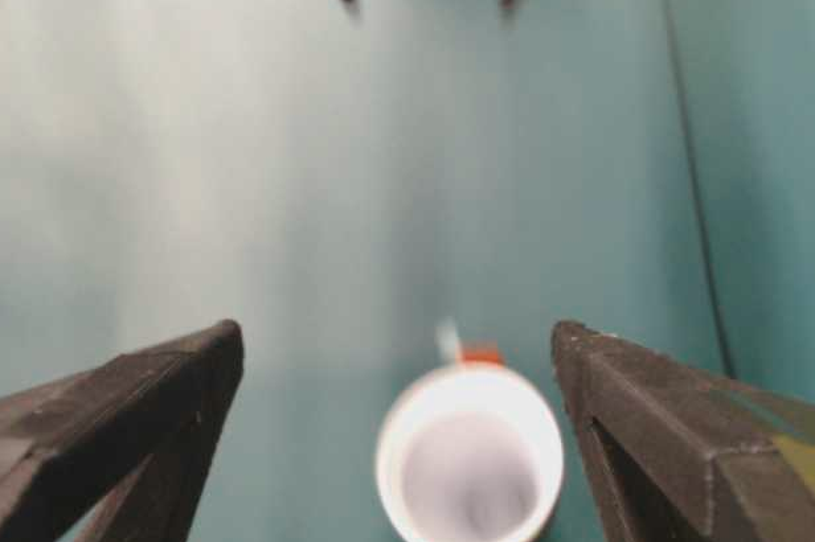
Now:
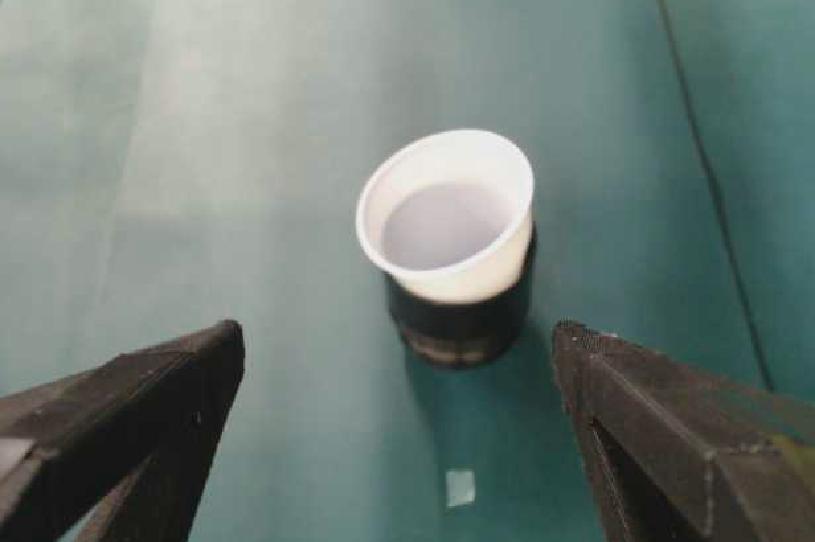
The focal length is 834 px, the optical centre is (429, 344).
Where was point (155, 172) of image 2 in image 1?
[156, 321]
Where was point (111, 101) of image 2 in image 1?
[107, 225]
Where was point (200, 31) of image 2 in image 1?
[201, 139]
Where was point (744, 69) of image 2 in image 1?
[767, 231]
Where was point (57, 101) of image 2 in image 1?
[49, 221]
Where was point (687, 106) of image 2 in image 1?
[708, 274]
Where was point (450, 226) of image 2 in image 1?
[467, 445]
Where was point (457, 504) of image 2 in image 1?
out of view
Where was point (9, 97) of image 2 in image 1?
out of view
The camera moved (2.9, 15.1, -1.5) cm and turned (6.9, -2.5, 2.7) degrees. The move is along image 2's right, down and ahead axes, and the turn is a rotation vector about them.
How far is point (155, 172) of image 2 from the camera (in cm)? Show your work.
Match in image 1: (156, 321)
Lens distortion: small
Corrected for the turn = (156, 321) rotated by (-6.9, 2.5, -2.7) degrees = (196, 433)
Disparity in y = 433 - 172 = 261 px
Pixels from centre = 433 - 344 = 89 px
Depth = (focal length · move down - pixels from centre · move ahead) / disparity = (834 · 15.1 - 89 · (-1.5)) / 261 = (12593.4 - (-133.5)) / 261 = 12726.9 / 261 = 48.8 cm
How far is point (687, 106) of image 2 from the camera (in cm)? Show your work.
Match in image 1: (708, 274)
Lens distortion: small
Corrected for the turn = (708, 274) rotated by (-6.9, 2.5, -2.7) degrees = (747, 360)
Disparity in y = 360 - 106 = 254 px
Pixels from centre = 360 - 344 = 16 px
Depth = (focal length · move down - pixels from centre · move ahead) / disparity = (834 · 15.1 - 16 · (-1.5)) / 254 = (12593.4 - (-24)) / 254 = 12617.4 / 254 = 49.7 cm
